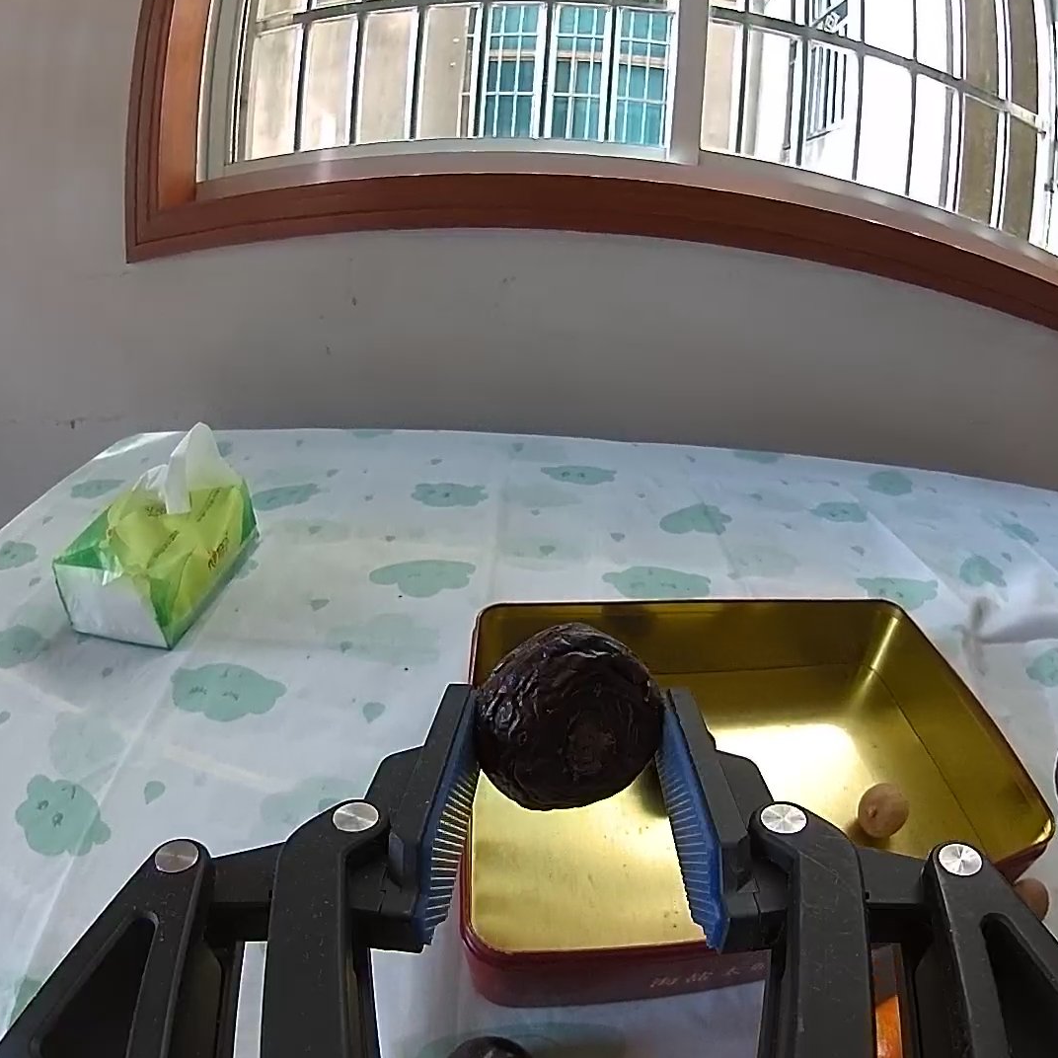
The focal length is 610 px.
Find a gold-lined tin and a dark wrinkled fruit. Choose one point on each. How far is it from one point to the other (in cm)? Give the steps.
Gold-lined tin: pixel (940, 695), depth ~ 26.5 cm
Dark wrinkled fruit: pixel (568, 729), depth ~ 10.6 cm
Offset across the image ~ 19.9 cm
Depth offset = 26.5 - 10.6 = 15.9 cm
Distance = sqrt(offset across the image**2 + depth offset**2) = sqrt(19.9**2 + 15.9**2) = 25.5 cm
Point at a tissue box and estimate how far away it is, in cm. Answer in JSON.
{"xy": [160, 566], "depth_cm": 29.7}
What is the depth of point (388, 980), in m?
0.17
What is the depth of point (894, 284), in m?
0.63
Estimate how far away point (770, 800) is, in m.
0.09
